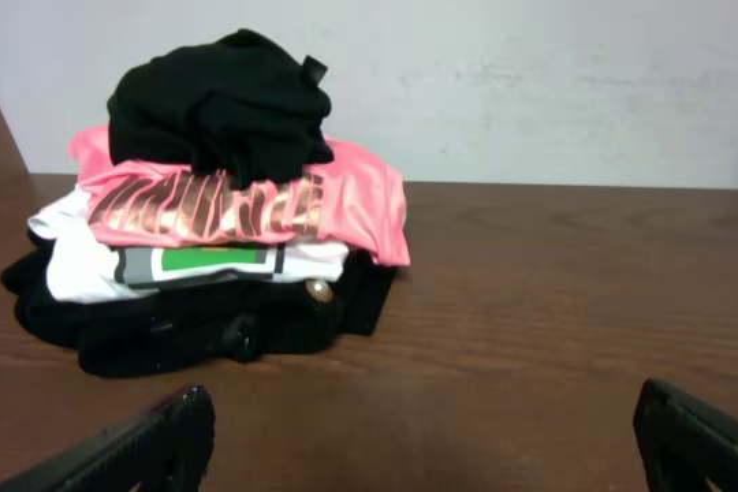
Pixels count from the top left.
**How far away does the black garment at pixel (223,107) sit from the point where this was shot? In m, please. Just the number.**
0.295

